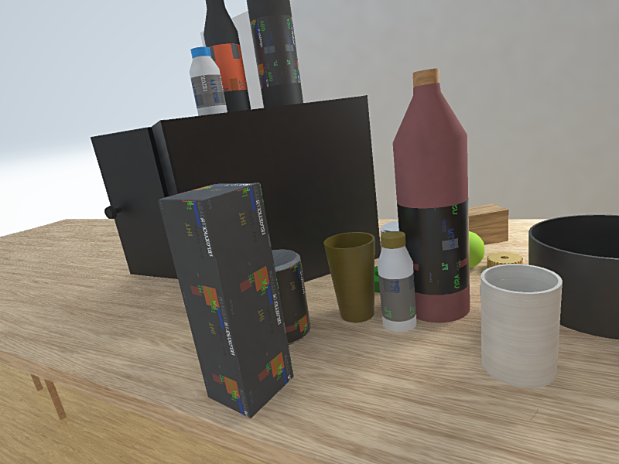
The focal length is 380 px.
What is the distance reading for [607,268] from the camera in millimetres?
395

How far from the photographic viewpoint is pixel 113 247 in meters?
1.097

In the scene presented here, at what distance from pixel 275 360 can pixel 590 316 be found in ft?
1.158

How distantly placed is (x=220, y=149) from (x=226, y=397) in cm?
34.5

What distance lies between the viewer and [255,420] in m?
0.371

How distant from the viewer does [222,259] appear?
331 millimetres

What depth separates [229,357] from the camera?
36.1cm

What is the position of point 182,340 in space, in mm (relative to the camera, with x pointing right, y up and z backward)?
(-180, -155, -536)

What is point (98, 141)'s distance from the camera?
0.745 m

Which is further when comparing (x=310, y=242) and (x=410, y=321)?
(x=310, y=242)

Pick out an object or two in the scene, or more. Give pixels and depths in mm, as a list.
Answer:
- bottle [396,283]: 463 mm
- mug [521,324]: 346 mm
- cup [353,274]: 490 mm

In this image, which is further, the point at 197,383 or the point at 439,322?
the point at 439,322

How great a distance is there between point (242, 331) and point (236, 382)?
0.180 ft

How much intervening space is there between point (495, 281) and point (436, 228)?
90 millimetres

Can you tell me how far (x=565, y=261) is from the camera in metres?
0.424

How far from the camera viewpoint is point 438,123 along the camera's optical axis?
428mm

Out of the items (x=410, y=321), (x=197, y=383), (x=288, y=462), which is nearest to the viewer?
(x=288, y=462)

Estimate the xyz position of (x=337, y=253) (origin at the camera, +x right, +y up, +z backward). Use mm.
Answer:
(36, -27, -484)
